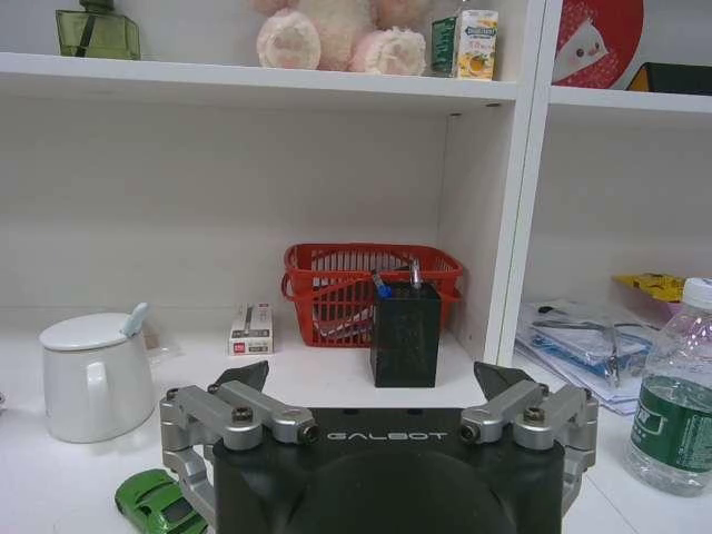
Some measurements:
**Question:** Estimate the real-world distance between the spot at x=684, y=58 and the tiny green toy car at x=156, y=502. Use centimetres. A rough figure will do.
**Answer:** Approximately 95 cm.

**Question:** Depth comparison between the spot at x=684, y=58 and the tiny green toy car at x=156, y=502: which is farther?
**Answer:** That's the spot at x=684, y=58.

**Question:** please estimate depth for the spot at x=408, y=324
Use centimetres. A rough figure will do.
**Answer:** Maybe 49 cm.

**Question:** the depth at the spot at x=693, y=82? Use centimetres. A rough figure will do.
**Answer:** Roughly 63 cm.

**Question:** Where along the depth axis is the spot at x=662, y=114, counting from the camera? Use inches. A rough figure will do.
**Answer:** The depth is 21 in.

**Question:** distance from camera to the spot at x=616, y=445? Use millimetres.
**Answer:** It's roughly 418 mm from the lens.

